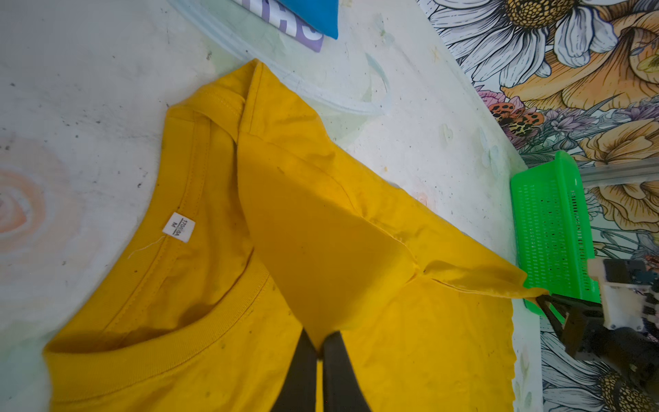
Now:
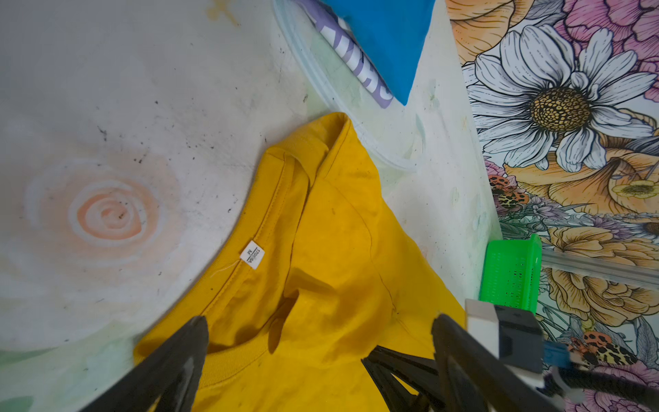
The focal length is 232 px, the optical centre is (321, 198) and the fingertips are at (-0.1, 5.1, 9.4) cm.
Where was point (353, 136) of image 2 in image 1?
[272, 80]
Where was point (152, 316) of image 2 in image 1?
[66, 310]
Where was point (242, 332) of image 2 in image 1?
[189, 311]
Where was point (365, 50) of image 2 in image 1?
out of view
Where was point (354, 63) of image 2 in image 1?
[257, 6]
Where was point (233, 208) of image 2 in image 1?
[144, 182]
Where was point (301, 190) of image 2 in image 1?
[224, 149]
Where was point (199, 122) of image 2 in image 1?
[74, 98]
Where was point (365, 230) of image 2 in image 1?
[329, 179]
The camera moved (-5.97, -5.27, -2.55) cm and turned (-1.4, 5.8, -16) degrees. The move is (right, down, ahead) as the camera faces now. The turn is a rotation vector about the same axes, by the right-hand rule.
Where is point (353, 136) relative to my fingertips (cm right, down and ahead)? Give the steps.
In image 1: (272, 80)
Lens distortion: small
Corrected for the turn = (272, 80) rotated by (1.4, -5.8, 16) degrees = (283, 58)
Parallax in y = 58 - 136 = -78 px
Pixels from centre = 58 - 198 = -140 px
Depth = (focal length * move down - pixels from centre * move ahead) / parallax = (232 * (-5.27) - (-140) * (-2.55)) / (-78) = (-1222.64 - 357) / (-78) = -1579.64 / (-78) = 20.3 cm
Right of the camera ≈ 2.8 cm
Down from the camera ≈ -5.0 cm
Offset = (right, down, depth) - fingertips = (2.8, -5.0, 20.3) - (-0.1, 5.1, 9.4) = (2.9, -10.1, 10.9) cm
Between the fingers? no
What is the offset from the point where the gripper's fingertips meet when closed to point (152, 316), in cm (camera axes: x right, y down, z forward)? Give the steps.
In image 1: (66, 310)
Lens distortion: small
Corrected for the turn = (66, 310) rotated by (1.4, -5.8, 16) degrees = (-14, 231)
Parallax in x = -14 - 152 = -166 px
Pixels from centre = -14 - 321 = -335 px
Depth = (focal length * move right - pixels from centre * move ahead) / parallax = (232 * (-5.97) - (-335) * (-2.55)) / (-166) = (-1385.04 - 854.25) / (-166) = -2239.29 / (-166) = 13.5 cm
Right of the camera ≈ -9.8 cm
Down from the camera ≈ 6.4 cm
Offset = (right, down, depth) - fingertips = (-9.8, 6.4, 13.5) - (-0.1, 5.1, 9.4) = (-9.7, 1.3, 4.1) cm
Between the fingers? no
